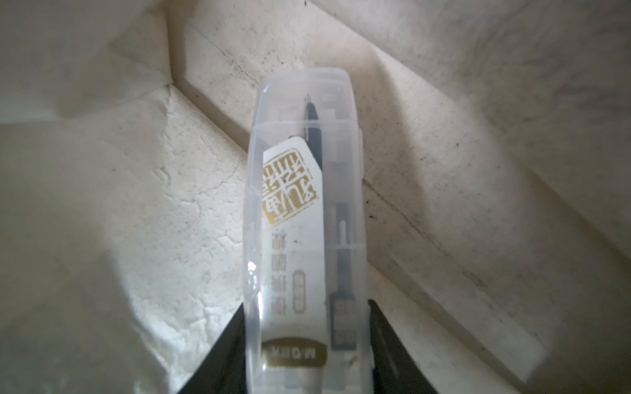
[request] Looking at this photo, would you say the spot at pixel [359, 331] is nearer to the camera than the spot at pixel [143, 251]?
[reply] Yep.
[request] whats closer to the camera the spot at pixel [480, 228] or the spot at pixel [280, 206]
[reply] The spot at pixel [280, 206].
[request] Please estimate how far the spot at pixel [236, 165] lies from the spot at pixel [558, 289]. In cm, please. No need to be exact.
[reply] ~18 cm.
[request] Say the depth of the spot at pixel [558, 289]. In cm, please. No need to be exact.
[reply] ~11 cm.
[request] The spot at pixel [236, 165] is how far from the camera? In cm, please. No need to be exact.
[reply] ~13 cm.
